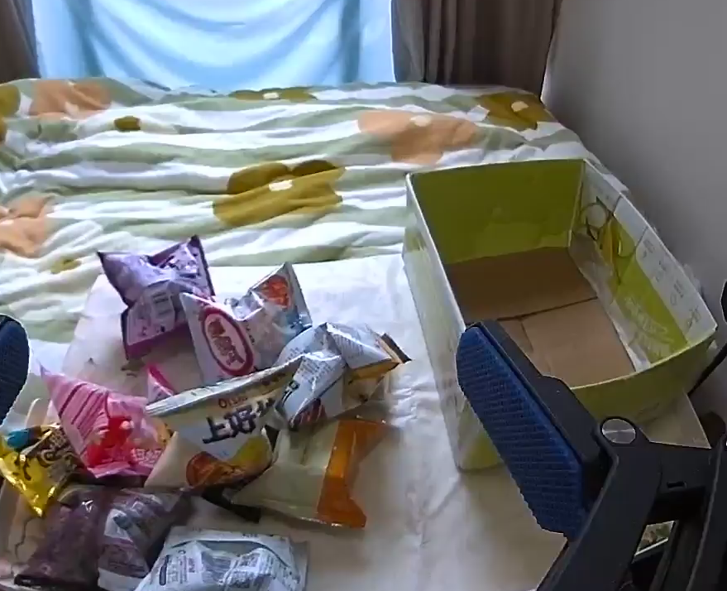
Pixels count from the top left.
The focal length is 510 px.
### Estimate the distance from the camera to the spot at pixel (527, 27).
59.6 in

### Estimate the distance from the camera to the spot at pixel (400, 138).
51.8 in

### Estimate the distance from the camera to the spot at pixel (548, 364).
23.3 in

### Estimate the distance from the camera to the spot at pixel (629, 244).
23.9 in

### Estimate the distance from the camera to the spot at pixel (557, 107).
62.7 in

